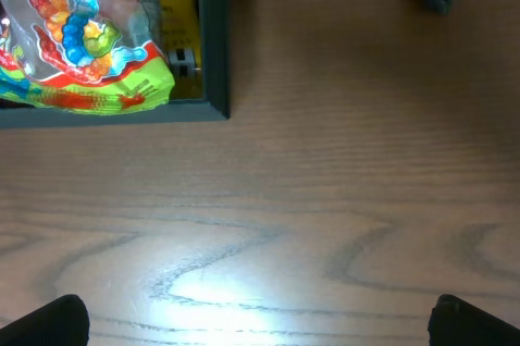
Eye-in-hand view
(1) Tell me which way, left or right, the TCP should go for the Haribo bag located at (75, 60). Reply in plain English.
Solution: Measured against the claw, the Haribo bag located at (75, 60) lies left.
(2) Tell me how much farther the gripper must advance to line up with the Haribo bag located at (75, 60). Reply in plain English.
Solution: To be level with the Haribo bag located at (75, 60), the gripper must still advance 9.7 centimetres.
